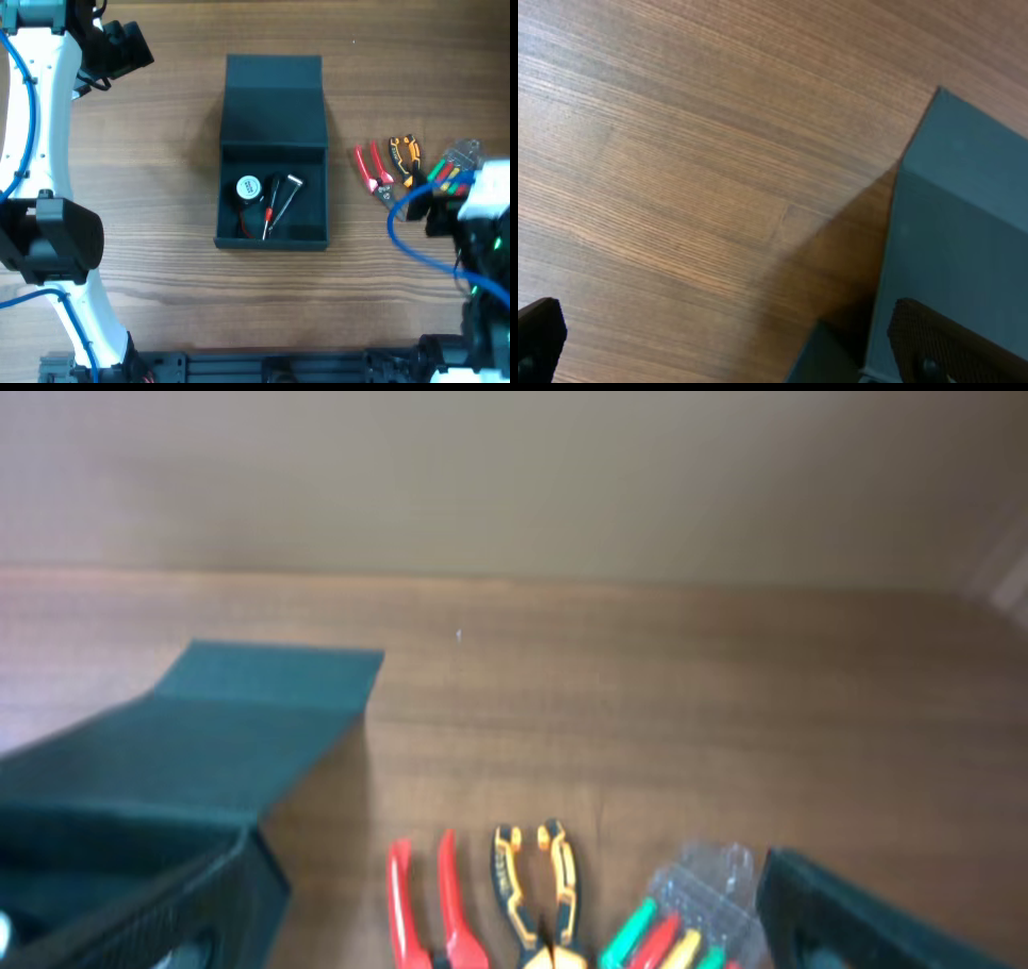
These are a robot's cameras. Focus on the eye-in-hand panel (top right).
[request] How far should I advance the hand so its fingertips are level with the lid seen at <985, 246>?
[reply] Roughly 20.0 cm
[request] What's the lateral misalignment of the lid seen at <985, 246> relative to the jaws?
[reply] Right by 24.3 cm
